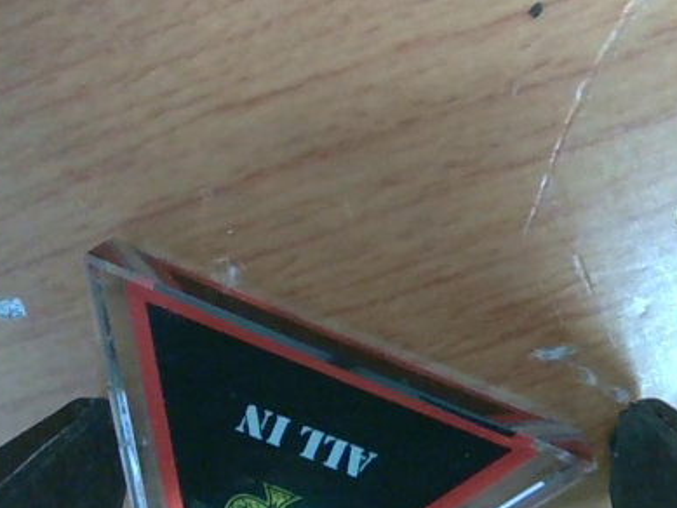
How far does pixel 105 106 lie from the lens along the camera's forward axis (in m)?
0.088

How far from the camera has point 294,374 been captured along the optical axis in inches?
3.48

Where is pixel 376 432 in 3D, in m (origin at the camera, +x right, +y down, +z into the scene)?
(0.005, 0.023, 0.090)

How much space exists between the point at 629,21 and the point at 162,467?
8.4cm

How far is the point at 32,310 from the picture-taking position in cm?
9.7

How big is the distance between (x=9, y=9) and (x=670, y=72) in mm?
85

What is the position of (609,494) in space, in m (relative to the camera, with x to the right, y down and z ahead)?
(0.038, 0.034, 0.097)

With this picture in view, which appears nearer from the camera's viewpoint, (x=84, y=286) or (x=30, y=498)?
(x=30, y=498)

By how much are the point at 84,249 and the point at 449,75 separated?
2.13 inches

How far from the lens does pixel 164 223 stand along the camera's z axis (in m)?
0.092

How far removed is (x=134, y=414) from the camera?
93 millimetres

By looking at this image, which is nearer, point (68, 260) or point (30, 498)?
point (30, 498)

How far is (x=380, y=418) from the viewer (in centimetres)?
8.9

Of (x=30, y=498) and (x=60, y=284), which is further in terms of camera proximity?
(x=60, y=284)

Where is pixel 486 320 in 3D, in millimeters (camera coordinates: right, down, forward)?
(20, 9, 94)

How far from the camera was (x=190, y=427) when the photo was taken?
0.091 m

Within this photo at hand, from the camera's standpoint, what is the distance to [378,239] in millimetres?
91

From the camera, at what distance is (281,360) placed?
0.289 feet

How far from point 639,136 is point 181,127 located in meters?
0.060

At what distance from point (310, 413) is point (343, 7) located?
0.052 m

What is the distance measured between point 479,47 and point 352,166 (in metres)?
0.022
